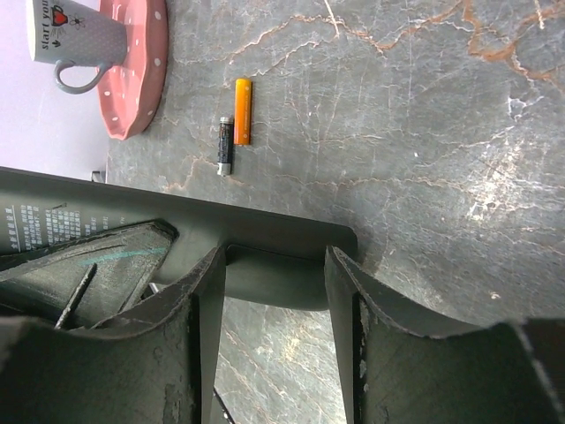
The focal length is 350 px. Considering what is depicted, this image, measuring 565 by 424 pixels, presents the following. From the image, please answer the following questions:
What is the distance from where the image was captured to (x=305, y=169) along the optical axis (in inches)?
7.78

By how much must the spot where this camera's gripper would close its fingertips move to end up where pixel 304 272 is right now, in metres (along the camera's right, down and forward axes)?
(0.012, 0.008, 0.004)

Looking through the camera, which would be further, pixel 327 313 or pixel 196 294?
pixel 327 313

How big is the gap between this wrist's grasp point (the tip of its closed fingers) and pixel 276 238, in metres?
0.008

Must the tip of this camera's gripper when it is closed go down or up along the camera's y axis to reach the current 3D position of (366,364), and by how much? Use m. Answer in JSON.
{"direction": "down", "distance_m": 0.018}

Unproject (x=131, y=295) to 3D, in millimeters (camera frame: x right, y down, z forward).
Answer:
(-65, 36, 149)

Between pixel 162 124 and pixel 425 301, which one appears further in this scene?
pixel 162 124

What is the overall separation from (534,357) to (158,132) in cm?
37.5

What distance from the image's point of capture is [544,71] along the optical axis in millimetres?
111

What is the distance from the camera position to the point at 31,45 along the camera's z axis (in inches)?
13.92

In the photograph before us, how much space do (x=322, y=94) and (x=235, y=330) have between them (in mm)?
186

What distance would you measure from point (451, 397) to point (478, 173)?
0.102 metres

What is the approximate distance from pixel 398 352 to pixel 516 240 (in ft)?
0.286

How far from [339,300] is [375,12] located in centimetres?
13.0

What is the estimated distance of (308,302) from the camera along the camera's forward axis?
0.161 m

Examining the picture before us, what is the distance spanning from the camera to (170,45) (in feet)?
1.071

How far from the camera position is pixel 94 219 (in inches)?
5.57

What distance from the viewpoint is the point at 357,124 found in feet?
0.554

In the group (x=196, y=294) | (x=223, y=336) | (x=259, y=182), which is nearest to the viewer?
(x=196, y=294)

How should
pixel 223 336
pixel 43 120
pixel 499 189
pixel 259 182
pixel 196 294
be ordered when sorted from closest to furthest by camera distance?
pixel 196 294
pixel 499 189
pixel 259 182
pixel 223 336
pixel 43 120

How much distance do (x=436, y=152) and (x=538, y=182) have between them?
1.46 inches

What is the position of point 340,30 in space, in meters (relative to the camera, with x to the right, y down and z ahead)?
(0.030, -0.092, 0.173)

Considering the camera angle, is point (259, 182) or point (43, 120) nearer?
point (259, 182)

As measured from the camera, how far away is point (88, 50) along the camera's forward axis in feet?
1.206

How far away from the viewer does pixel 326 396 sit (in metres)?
0.197

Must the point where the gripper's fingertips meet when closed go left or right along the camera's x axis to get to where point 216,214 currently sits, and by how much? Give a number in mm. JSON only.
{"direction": "left", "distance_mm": 26}

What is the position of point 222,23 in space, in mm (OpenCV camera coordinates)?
(-43, -141, 255)
